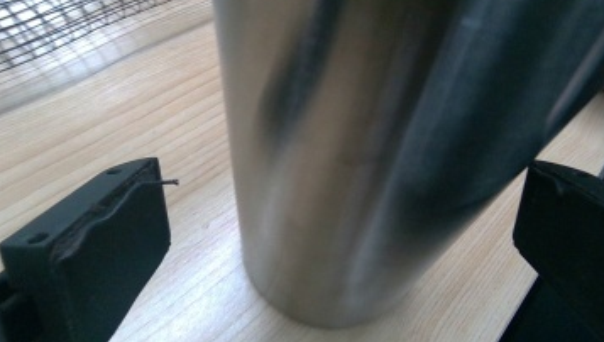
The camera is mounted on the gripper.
Which is at a greater distance from the camera, the spot at 576,158 or the spot at 552,82?
the spot at 576,158
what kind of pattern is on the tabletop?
Wood grain
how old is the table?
Can't tell from the photo
So how far away from us is the spot at 493,66 in this picture? Roughly is fine.
approx. 6 centimetres
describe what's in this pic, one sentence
A shiny metal cylinder stands on a light tabletop between two black gripper fingers, with some wire mesh at the top left.
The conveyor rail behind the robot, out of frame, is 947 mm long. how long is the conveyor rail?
The conveyor rail is 947 mm long.
Of the spot at 405,330 and the cup at 357,144, which lies nearer to the camera?
the cup at 357,144
